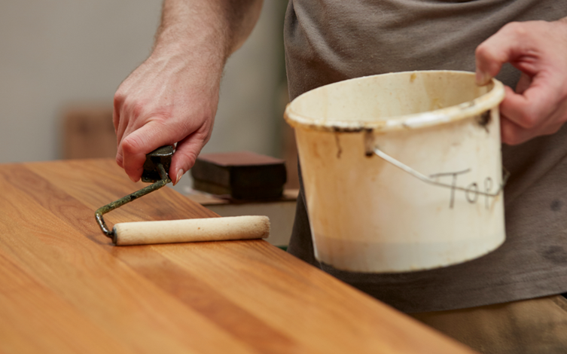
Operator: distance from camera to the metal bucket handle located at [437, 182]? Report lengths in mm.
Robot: 784 mm.
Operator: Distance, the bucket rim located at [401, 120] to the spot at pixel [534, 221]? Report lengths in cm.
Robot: Somewhere around 35.2 cm.
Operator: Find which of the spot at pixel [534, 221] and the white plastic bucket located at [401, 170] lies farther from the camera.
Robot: The spot at pixel [534, 221] is the farther one.
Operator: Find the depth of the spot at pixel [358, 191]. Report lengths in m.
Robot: Its depth is about 0.796 m.
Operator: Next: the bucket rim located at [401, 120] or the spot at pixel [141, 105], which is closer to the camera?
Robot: The nearer one is the bucket rim located at [401, 120].
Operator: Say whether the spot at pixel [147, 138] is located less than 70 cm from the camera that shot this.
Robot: no
